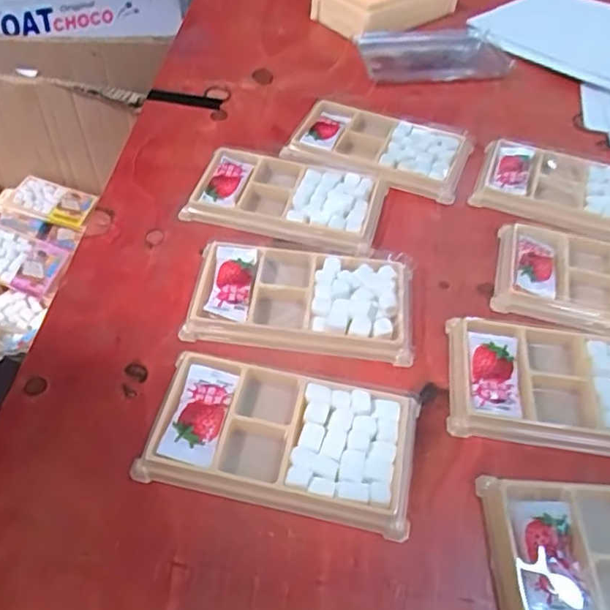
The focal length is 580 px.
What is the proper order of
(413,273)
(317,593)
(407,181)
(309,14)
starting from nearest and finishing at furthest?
(317,593) < (413,273) < (407,181) < (309,14)

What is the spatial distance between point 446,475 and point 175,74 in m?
0.45

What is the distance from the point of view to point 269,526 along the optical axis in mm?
275

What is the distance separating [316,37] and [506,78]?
0.648 feet

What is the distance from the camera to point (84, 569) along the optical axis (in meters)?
0.25

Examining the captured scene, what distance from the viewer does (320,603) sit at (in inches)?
9.88

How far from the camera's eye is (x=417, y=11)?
667mm

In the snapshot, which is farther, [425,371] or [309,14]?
[309,14]

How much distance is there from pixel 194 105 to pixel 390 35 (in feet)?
0.73

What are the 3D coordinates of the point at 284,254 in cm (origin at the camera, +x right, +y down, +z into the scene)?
(-1.4, -3.3, 38.2)

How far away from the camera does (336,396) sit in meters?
0.31

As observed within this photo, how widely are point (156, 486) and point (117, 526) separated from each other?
0.085 ft

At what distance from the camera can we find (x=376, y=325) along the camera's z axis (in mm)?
347

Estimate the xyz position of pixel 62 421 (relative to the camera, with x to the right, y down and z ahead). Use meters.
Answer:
(-0.130, 0.063, 0.301)

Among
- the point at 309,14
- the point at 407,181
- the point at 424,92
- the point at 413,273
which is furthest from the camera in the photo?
the point at 309,14

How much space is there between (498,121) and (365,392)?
34.3 centimetres

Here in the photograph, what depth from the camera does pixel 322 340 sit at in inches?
13.37

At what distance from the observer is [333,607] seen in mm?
250

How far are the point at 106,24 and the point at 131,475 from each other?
4.431 ft

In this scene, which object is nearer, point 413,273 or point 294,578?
point 294,578

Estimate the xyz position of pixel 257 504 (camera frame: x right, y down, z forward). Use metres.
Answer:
(-0.024, 0.099, 0.281)

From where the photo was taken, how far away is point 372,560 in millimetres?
265

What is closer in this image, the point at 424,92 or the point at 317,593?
the point at 317,593
